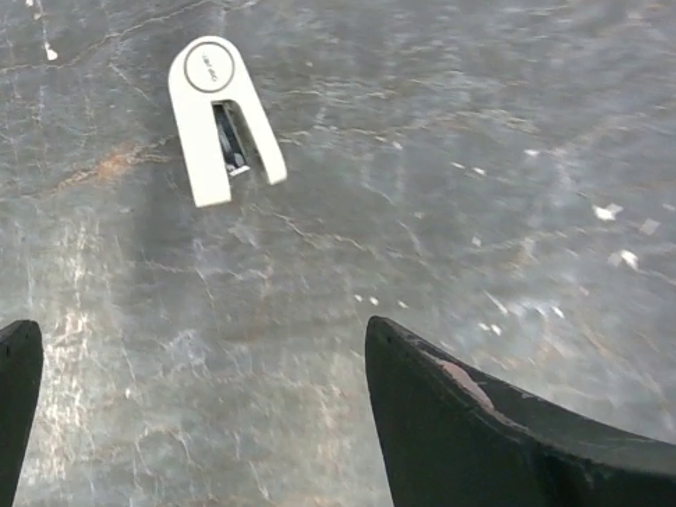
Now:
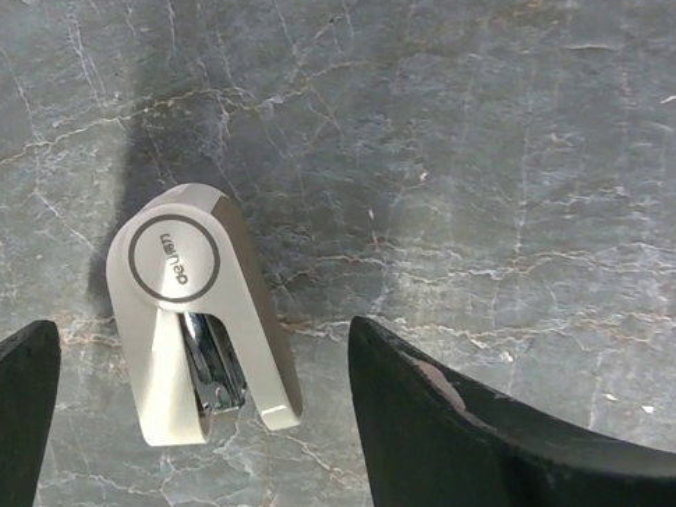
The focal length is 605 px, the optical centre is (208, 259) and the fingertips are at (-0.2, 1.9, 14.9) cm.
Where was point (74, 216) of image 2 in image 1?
[135, 78]
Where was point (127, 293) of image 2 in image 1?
[183, 94]
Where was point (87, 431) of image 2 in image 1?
[144, 227]
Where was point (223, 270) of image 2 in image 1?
[237, 73]
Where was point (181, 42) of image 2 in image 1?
out of view
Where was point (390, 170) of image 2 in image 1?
[317, 39]
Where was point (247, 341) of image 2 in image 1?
[253, 115]
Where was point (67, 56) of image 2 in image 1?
out of view
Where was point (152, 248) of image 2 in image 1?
[197, 62]
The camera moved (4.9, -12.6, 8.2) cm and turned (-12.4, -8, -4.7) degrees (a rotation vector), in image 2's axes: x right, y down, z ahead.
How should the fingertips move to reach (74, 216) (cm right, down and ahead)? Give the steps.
Same point in image 1: (135, 78)
Lens distortion: small
With the camera's turn undone = (135, 78) rotated by (12.4, 8, 4.7) degrees = (239, -78)
Parallax in y = -78 - 216 = -294 px
Pixels from centre = -78 - 259 = -337 px
Depth = (focal length * move down - pixels from centre * move ahead) / parallax = (605 * (-12.6) - (-337) * 8.2) / (-294) = (-7623 - (-2763.4)) / (-294) = -4859.6 / (-294) = 16.5 cm
Right of the camera = (x - centre x) * depth / focal length = (74 - 208) * 16.5 / 605 = -3.7 cm
Down from the camera = (y - centre y) * depth / focal length = (216 - 259) * 16.5 / 605 = -1.2 cm
Offset = (right, down, depth) - fingertips = (-3.7, -1.2, 16.5) - (-0.2, 1.9, 14.9) = (-3.5, -3.1, 1.6) cm
Between the fingers? no
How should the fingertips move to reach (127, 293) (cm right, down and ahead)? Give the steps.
Same point in image 1: (183, 94)
Lens distortion: small
With the camera's turn undone = (183, 94) rotated by (12.4, 8, 4.7) degrees = (290, -58)
Parallax in y = -58 - 293 = -351 px
Pixels from centre = -58 - 259 = -317 px
Depth = (focal length * move down - pixels from centre * move ahead) / parallax = (605 * (-12.6) - (-317) * 8.2) / (-351) = (-7623 - (-2599.4)) / (-351) = -5023.6 / (-351) = 14.3 cm
Right of the camera = (x - centre x) * depth / focal length = (127 - 208) * 14.3 / 605 = -1.9 cm
Down from the camera = (y - centre y) * depth / focal length = (293 - 259) * 14.3 / 605 = 0.8 cm
Offset = (right, down, depth) - fingertips = (-1.9, 0.8, 14.3) - (-0.2, 1.9, 14.9) = (-1.7, -1.1, -0.6) cm
Between the fingers? maybe
